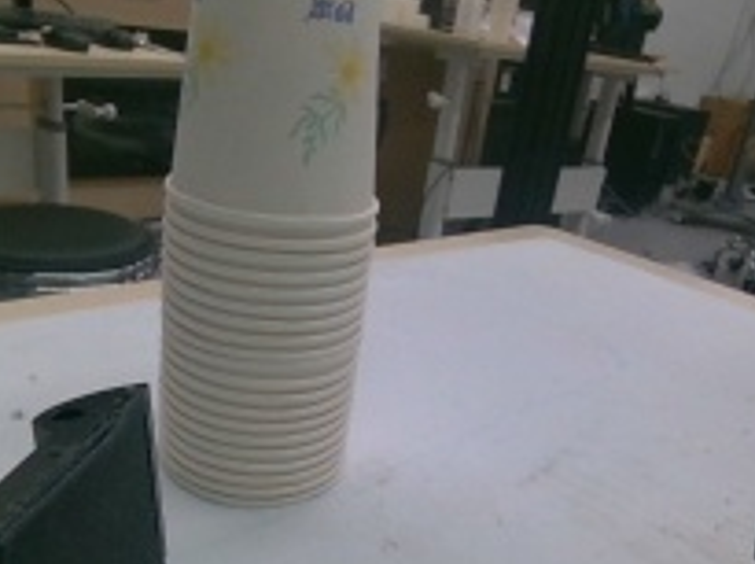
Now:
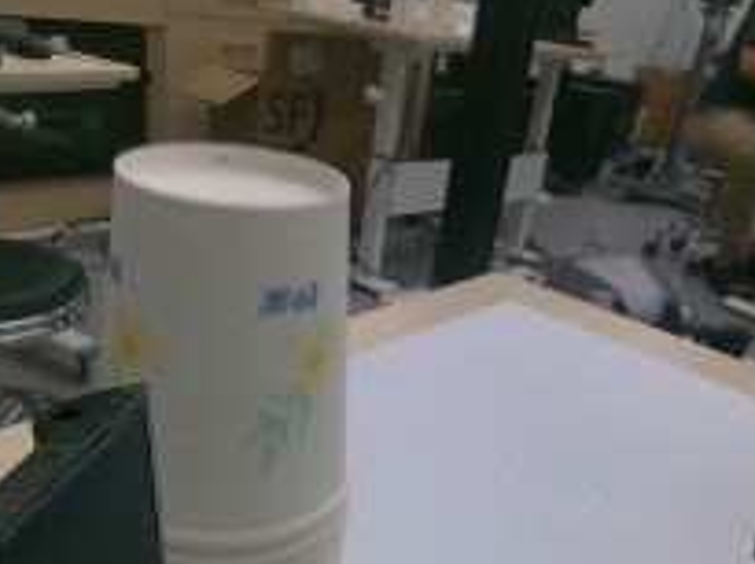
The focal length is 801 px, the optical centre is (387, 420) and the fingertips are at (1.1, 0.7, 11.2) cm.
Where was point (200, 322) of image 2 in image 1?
[261, 21]
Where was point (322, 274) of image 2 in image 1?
out of view
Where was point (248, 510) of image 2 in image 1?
[292, 196]
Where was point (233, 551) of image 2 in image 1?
[275, 234]
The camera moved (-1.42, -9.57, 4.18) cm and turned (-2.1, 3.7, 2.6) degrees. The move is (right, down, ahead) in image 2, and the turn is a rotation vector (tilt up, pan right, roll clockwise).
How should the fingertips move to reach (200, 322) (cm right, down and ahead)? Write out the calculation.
Same point in image 1: (261, 21)
Lens distortion: small
Corrected for the turn = (261, 21) rotated by (2.1, -3.7, -2.6) degrees = (185, -14)
Parallax in y = -14 - 322 = -336 px
Pixels from centre = -14 - 420 = -434 px
Depth = (focal length * move down - pixels from centre * move ahead) / parallax = (801 * (-9.57) - (-434) * 4.18) / (-336) = (-7665.57 - (-1814.12)) / (-336) = -5851.45 / (-336) = 17.4 cm
Right of the camera = (x - centre x) * depth / focal length = (200 - 387) * 17.4 / 801 = -4.1 cm
Down from the camera = (y - centre y) * depth / focal length = (322 - 420) * 17.4 / 801 = -2.1 cm
Offset = (right, down, depth) - fingertips = (-4.1, -2.1, 17.4) - (1.1, 0.7, 11.2) = (-5.2, -2.8, 6.2) cm
Between the fingers? no
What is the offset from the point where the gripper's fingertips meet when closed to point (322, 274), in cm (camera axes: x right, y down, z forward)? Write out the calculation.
Same point in image 1: out of view, so can't triangulate
Estimated depth: about 17.7 cm
Right of the camera = (x - centre x) * depth / focal length = (322 - 387) * 17.7 / 801 = -1.4 cm
Down from the camera = (y - centre y) * depth / focal length = (274 - 420) * 17.7 / 801 = -3.2 cm
Offset = (right, down, depth) - fingertips = (-1.4, -3.2, 17.7) - (1.1, 0.7, 11.2) = (-2.5, -3.9, 6.5) cm
Between the fingers? no
